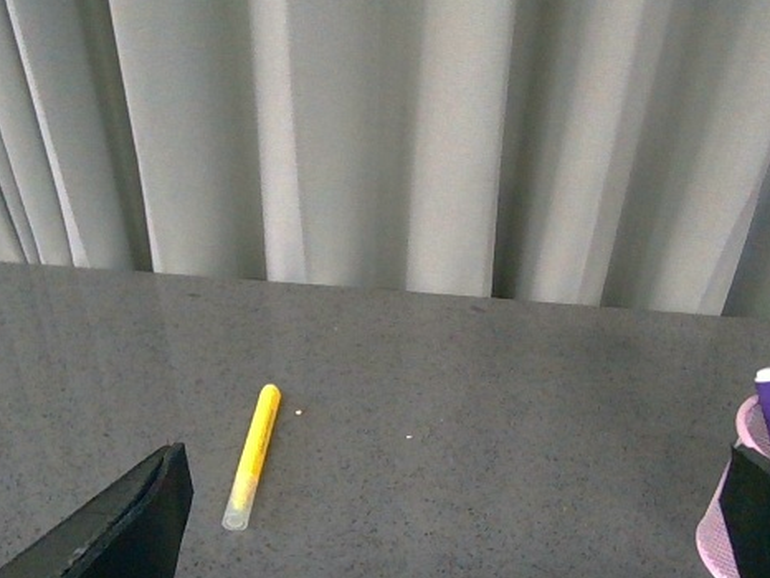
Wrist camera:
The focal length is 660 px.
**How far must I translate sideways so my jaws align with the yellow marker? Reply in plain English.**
10 centimeters left.

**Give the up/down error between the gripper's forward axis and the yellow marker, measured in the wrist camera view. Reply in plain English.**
23 centimeters down relative to the gripper axis.

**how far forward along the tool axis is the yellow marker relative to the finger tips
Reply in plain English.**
The yellow marker: 23 centimeters.

